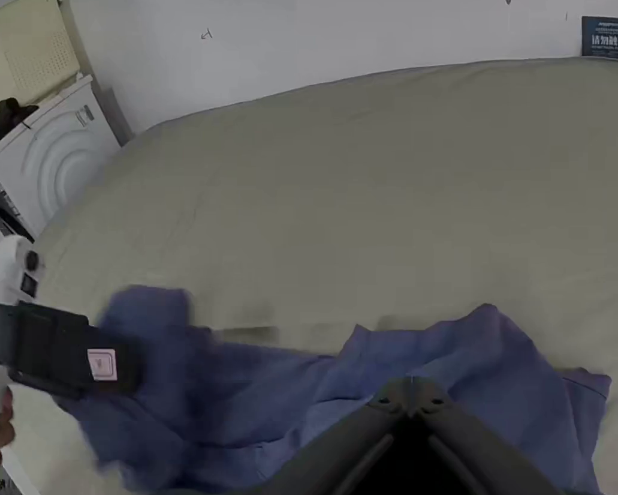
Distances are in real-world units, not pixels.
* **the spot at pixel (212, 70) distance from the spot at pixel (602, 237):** 50.2 in
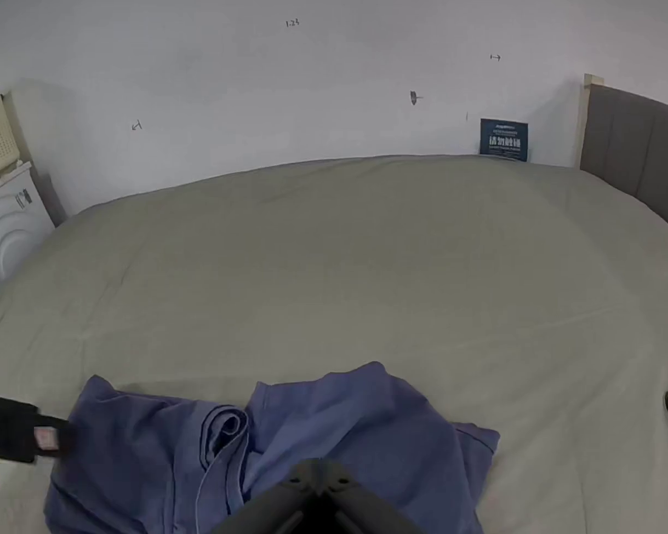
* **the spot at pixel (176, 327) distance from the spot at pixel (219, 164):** 33.8 in
